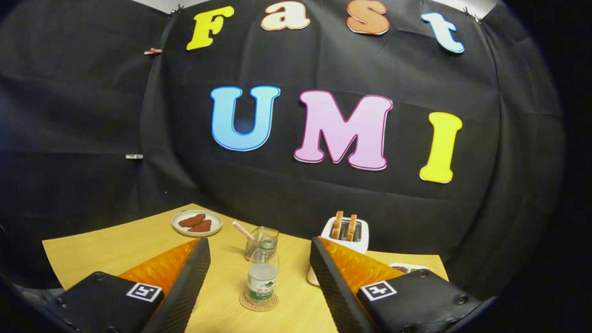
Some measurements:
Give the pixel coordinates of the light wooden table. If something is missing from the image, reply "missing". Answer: (115,246)
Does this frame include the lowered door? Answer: no
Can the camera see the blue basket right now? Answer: no
